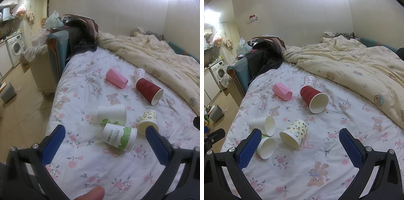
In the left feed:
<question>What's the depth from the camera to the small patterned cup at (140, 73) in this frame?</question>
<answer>~44.9 cm</answer>
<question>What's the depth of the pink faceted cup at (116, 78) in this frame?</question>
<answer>~41.7 cm</answer>
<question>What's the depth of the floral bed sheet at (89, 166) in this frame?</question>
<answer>~19.7 cm</answer>
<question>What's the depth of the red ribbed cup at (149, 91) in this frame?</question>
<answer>~36.0 cm</answer>
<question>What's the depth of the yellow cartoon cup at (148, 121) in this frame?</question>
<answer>~24.2 cm</answer>
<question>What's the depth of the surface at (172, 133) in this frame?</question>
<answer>~27.5 cm</answer>
